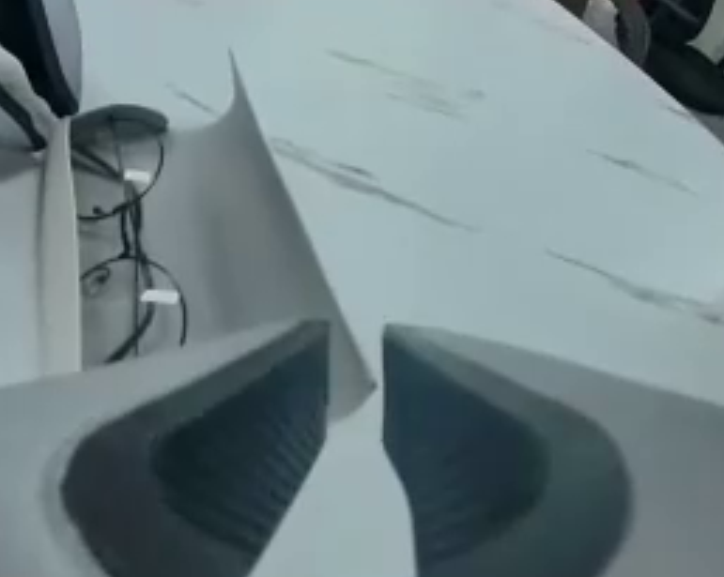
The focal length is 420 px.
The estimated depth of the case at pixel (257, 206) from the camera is 191 mm.
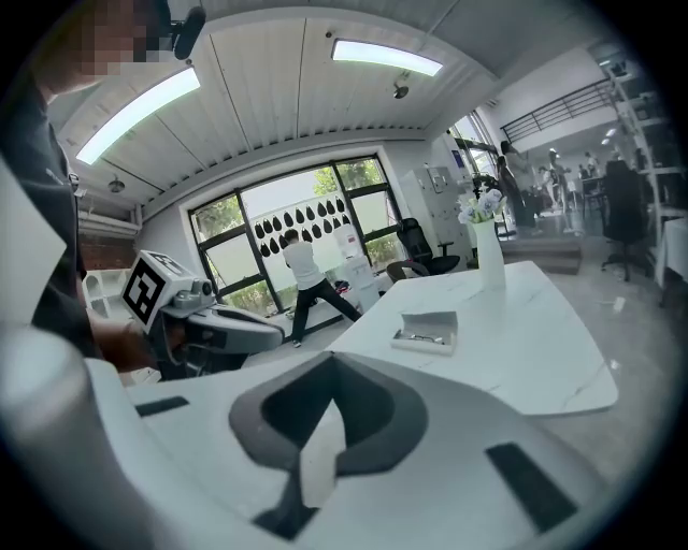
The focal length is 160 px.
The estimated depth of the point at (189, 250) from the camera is 1867 mm.
